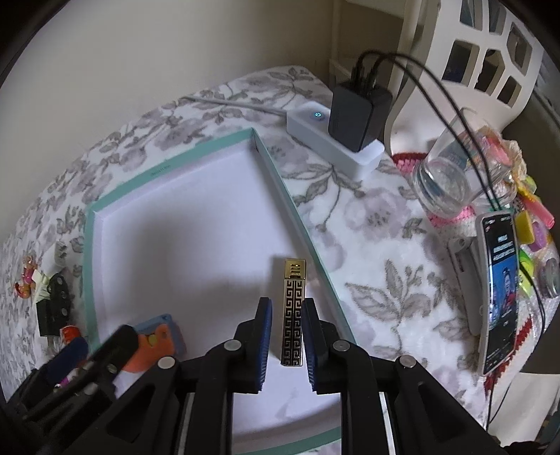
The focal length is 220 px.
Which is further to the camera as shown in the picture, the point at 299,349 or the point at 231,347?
the point at 299,349

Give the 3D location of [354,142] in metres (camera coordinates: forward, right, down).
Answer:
(0.188, 0.070, -0.082)

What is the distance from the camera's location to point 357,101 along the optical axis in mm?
150

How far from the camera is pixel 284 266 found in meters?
0.18

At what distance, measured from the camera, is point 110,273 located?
187mm

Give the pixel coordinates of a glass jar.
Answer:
(443, 184)

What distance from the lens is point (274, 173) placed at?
0.670 ft

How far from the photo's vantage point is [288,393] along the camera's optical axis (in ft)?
0.44

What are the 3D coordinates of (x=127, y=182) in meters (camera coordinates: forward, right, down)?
(0.205, -0.177, -0.057)

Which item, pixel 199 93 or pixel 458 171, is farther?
pixel 199 93

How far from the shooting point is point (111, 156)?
279mm

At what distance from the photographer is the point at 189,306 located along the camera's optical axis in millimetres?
169

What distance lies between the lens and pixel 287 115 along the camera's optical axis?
0.23m

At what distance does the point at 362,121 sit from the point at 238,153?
140 mm

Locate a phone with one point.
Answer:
[497, 291]

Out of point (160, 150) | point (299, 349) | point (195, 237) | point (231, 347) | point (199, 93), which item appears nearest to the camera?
point (231, 347)

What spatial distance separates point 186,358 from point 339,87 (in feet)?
0.86

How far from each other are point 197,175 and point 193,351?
0.600ft

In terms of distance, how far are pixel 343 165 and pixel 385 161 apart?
61mm
